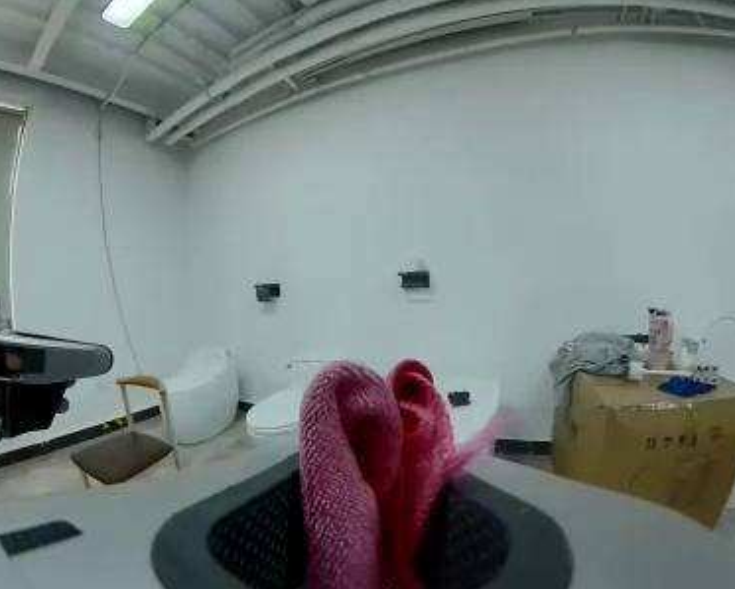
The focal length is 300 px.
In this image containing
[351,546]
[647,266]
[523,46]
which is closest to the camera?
[351,546]

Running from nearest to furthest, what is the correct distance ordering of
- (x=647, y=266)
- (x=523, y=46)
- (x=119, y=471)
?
1. (x=119, y=471)
2. (x=647, y=266)
3. (x=523, y=46)

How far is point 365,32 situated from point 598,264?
5.958 feet

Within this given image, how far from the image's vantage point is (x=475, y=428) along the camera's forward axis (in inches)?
39.89

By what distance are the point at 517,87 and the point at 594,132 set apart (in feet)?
1.64

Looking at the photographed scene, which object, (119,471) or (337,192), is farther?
(337,192)

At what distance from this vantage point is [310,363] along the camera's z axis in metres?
1.69

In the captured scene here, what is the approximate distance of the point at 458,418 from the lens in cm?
110.6

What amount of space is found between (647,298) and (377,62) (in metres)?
2.13

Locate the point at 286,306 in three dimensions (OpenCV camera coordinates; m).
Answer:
(-0.578, 0.083, 2.091)

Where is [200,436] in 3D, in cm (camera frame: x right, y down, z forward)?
(-114.0, 95.7, 175.3)

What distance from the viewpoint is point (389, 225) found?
1752 millimetres

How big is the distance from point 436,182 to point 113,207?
242.0cm

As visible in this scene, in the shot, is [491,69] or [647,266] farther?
[491,69]

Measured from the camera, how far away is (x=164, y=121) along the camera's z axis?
196.5 centimetres

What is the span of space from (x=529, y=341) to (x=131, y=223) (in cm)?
298.4

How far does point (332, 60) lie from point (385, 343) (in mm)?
1912

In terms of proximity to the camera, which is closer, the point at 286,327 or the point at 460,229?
the point at 460,229

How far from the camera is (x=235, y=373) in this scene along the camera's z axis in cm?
213.0

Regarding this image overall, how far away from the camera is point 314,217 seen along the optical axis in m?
1.96

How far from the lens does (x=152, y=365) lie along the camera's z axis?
2.19 meters

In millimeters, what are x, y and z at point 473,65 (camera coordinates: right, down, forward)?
(634, -1384, 1493)

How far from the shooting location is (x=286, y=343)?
2111mm
